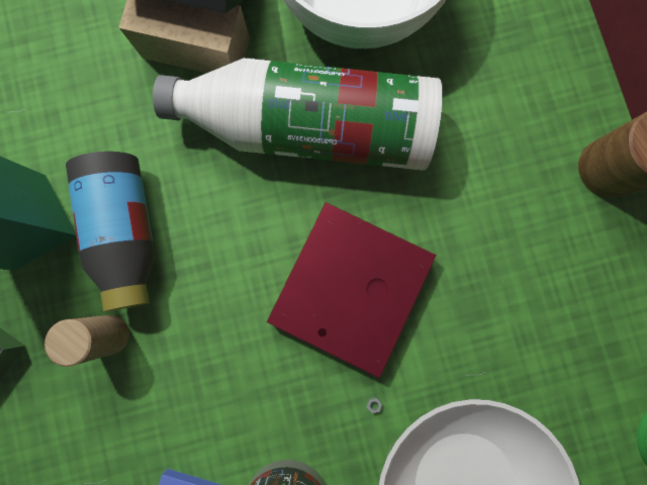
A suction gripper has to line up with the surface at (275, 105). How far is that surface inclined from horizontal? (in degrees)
Around 17°
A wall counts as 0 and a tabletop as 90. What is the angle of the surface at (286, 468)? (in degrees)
Around 0°
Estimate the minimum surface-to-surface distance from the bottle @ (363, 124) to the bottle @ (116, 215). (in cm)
Around 3.2 cm
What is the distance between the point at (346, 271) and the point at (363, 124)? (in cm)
Around 10.2 cm
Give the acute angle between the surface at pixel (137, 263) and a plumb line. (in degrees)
Around 30°
